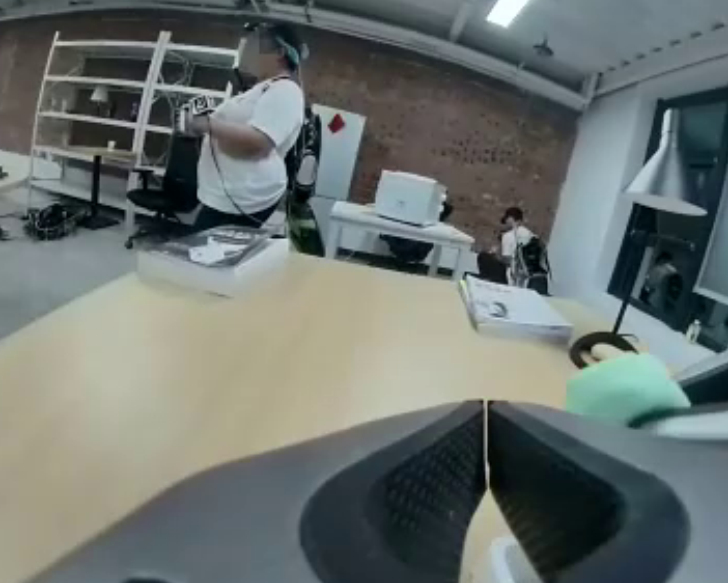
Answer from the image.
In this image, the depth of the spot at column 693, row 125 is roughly 1.51 meters.
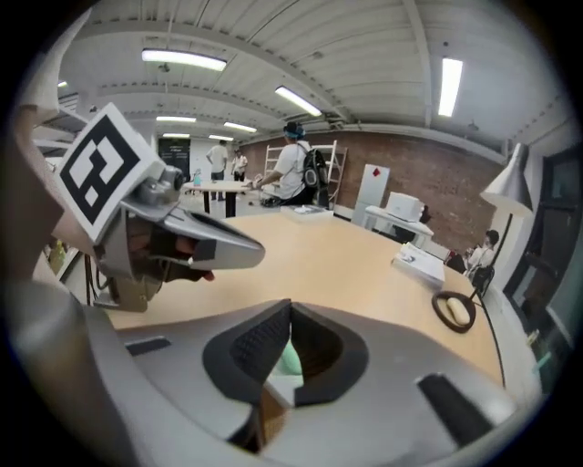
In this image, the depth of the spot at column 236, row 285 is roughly 0.26 meters.
